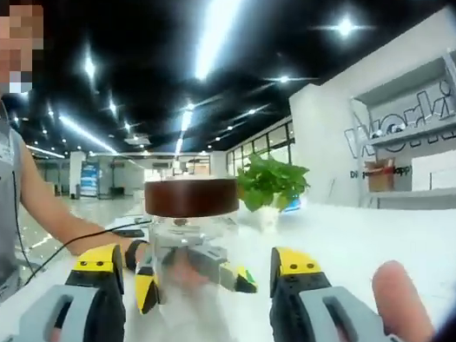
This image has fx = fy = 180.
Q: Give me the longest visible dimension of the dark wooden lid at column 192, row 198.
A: Approximately 2.6 inches.
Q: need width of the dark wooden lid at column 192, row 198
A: I'd put it at 0.9 inches.
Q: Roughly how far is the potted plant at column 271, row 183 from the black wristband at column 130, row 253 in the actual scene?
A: Roughly 21.3 inches in a straight line.
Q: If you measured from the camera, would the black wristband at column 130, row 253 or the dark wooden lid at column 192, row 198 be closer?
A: The dark wooden lid sits closer.
